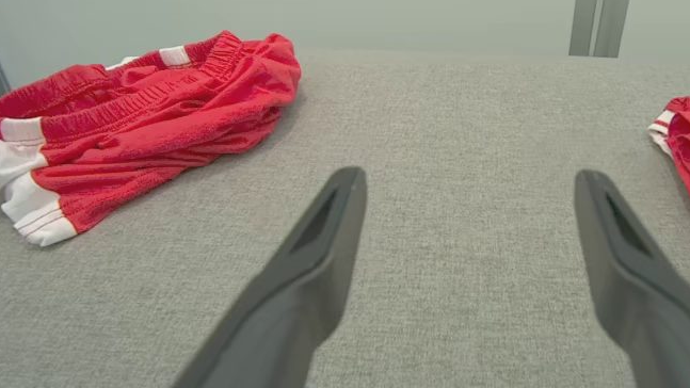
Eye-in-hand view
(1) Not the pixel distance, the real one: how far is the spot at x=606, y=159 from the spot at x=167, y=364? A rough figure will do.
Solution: 26 cm
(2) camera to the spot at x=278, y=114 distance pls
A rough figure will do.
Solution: 38 cm
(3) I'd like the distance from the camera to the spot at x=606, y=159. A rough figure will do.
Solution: 31 cm
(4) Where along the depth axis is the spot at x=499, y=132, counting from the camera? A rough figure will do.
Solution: 35 cm
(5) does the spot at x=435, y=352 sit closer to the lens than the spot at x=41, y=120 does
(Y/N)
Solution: Y
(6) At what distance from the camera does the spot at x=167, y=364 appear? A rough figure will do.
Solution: 24 cm
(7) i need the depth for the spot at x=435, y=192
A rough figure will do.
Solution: 30 cm
